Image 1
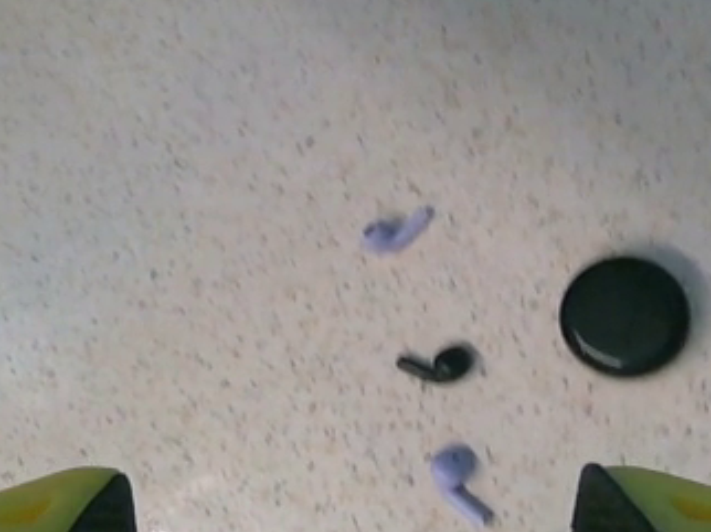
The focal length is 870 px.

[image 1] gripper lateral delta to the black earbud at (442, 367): Right: 4.0 cm.
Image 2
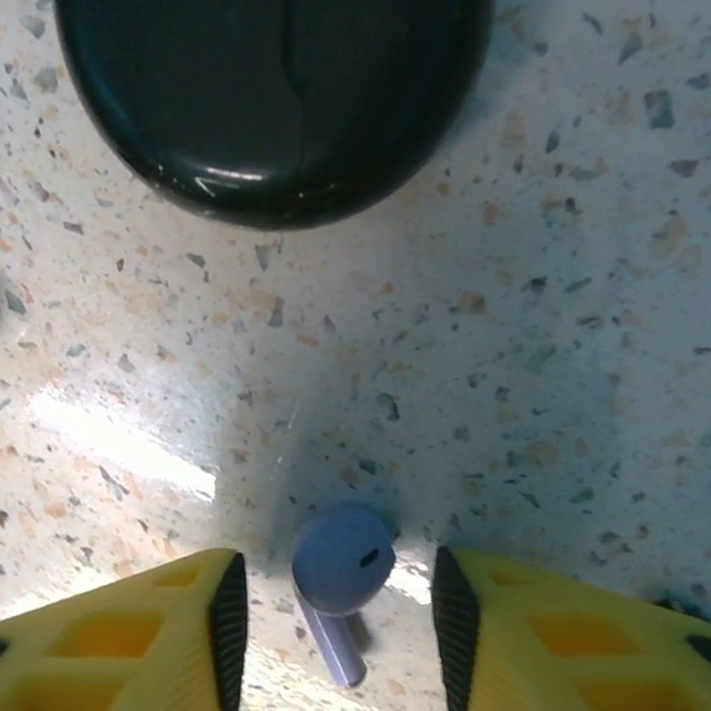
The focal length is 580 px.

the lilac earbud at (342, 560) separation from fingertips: 1.0 cm.
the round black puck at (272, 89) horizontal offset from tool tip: Left: 0.8 cm.
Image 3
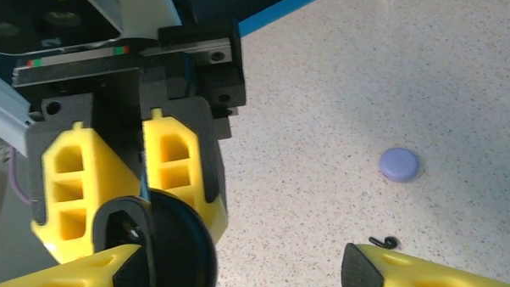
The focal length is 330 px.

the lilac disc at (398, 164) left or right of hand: Right.
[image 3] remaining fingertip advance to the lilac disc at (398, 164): 31.2 cm.
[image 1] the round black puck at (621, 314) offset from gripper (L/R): Right: 10.5 cm.
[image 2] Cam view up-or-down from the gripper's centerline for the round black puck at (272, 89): Up.
